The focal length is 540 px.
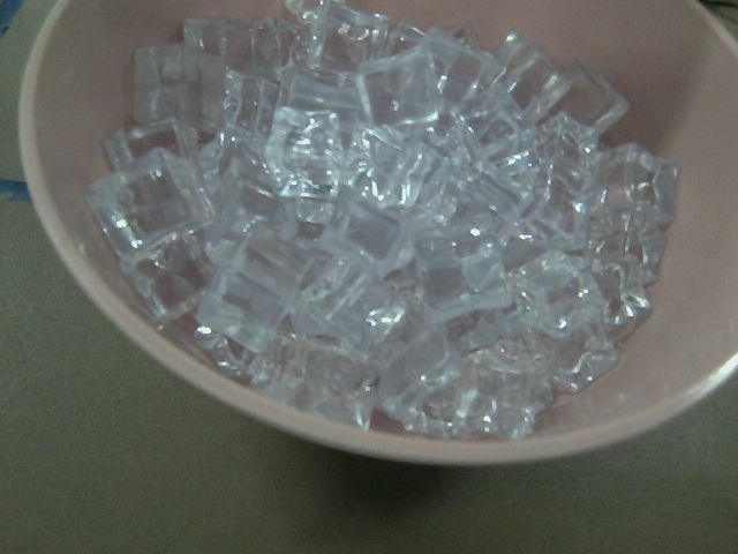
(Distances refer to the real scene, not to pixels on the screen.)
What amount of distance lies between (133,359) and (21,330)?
4.3 cm

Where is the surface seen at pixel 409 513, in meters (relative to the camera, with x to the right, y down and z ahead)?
(0.014, 0.078, 0.181)

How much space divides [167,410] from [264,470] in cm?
4.0

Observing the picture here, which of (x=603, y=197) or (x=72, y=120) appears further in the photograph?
(x=603, y=197)

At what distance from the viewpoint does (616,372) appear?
15.7cm

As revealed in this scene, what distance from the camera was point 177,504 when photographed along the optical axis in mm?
174

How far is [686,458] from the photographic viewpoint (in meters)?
0.201

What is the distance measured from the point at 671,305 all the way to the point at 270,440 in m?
0.138

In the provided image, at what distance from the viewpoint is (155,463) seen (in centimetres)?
17.9

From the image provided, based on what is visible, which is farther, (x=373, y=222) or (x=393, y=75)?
(x=393, y=75)

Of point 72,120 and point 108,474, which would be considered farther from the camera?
point 108,474

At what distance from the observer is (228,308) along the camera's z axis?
0.146 metres

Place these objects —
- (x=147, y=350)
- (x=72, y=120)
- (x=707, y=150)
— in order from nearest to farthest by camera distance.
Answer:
1. (x=147, y=350)
2. (x=72, y=120)
3. (x=707, y=150)

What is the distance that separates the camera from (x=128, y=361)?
195 mm

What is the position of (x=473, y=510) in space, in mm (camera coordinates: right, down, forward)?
(35, 79, 183)

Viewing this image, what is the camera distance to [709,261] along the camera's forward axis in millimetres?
161

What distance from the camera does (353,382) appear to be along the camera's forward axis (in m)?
0.138

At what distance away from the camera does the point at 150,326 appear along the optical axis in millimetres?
104

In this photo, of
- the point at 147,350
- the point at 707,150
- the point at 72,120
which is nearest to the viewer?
the point at 147,350

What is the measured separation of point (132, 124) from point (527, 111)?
13.6cm

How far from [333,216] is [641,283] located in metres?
0.102

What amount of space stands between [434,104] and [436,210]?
39mm

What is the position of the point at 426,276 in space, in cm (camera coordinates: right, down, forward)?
(1.7, -0.1, 15.9)
